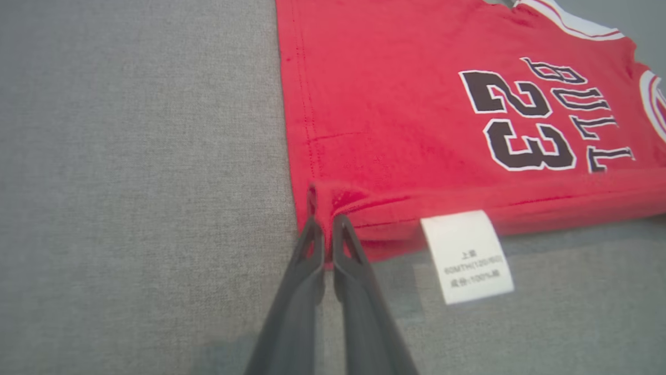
farther from viewpoint the surface at [350, 106] vs the surface at [447, 338] - The surface at [350, 106]
the surface at [193, 276] depth - 134 millimeters
the surface at [69, 191] camera distance - 138 millimeters
the surface at [286, 221] compared to the surface at [186, 16], nearer - The surface at [286, 221]
the surface at [341, 64] depth value - 205 millimeters
